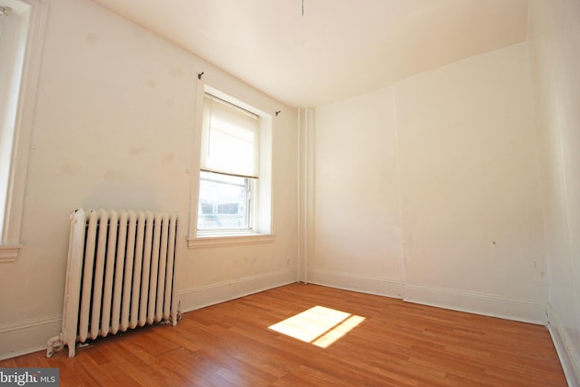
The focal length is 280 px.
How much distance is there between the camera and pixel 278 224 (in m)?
3.92

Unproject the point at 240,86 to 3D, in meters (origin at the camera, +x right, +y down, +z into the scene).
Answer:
(-0.62, -1.33, 3.46)

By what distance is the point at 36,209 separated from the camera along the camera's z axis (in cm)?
189

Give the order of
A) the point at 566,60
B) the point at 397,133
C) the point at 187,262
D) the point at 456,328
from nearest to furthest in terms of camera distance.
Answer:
1. the point at 566,60
2. the point at 456,328
3. the point at 187,262
4. the point at 397,133

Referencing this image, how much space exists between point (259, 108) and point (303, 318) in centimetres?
263

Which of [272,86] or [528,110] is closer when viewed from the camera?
[528,110]

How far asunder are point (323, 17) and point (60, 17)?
6.63 ft

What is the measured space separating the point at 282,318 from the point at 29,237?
6.54 ft

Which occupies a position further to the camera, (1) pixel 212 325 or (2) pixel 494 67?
(2) pixel 494 67

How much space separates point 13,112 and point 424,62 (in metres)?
3.65

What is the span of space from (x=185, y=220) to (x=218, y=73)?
1.72 metres

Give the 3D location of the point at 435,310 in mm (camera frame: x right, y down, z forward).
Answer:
(1490, 1196, 2851)

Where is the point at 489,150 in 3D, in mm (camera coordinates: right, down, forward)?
(2035, -442, 2830)

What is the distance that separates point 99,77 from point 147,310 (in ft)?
6.25

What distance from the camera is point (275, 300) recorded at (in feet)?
10.3

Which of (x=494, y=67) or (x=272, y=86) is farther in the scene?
(x=272, y=86)

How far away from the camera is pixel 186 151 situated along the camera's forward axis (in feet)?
9.20

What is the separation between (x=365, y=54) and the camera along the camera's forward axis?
2916mm

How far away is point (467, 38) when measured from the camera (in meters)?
2.65

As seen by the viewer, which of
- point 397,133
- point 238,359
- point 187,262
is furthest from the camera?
point 397,133

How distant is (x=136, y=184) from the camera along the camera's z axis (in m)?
2.41

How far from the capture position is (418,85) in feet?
10.9

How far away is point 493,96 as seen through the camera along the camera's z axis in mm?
2840
